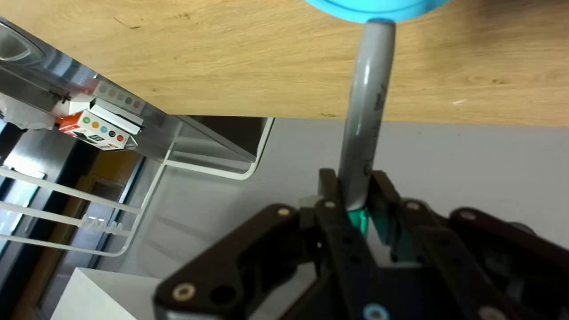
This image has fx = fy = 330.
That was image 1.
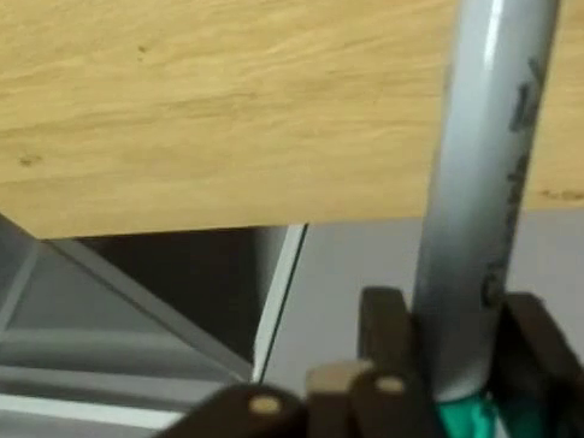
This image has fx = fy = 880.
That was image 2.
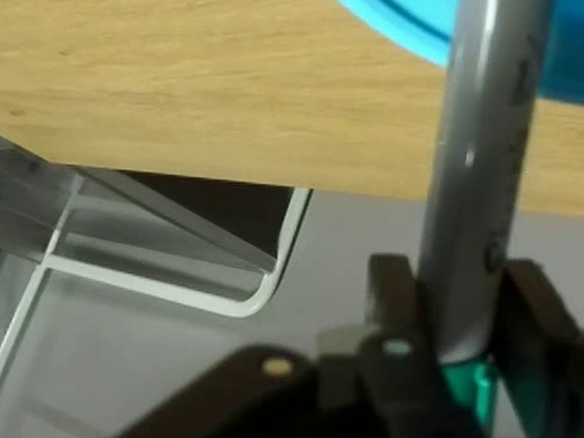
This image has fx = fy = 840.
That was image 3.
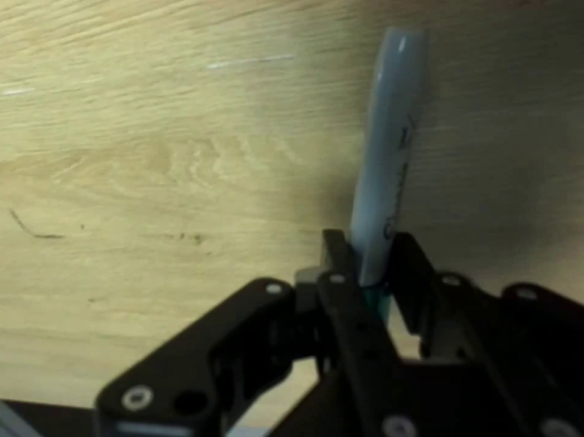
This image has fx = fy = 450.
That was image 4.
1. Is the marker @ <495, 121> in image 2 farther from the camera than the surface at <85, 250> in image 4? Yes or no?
No
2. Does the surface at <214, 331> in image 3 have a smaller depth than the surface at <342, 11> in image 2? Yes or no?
No
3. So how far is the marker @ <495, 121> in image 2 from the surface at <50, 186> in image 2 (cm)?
59.1
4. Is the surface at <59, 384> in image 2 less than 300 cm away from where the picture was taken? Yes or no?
Yes
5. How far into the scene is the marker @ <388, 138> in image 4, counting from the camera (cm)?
13.4
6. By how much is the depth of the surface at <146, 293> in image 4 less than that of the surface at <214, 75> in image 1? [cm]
18.0
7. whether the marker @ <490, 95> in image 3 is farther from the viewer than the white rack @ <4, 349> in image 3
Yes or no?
No
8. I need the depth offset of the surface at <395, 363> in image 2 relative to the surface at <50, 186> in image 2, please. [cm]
-54.9
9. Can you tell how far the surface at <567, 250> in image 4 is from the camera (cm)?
23.9
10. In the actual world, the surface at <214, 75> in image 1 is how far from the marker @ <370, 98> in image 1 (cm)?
42.3
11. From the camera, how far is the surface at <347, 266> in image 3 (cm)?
103.2
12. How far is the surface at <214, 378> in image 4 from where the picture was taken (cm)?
9.2
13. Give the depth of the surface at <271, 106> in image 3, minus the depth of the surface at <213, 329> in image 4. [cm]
36.7
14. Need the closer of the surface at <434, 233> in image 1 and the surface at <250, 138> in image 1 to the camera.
surface at <434, 233> in image 1
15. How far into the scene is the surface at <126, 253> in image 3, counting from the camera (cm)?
131.0
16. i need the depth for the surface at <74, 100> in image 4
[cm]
23.1
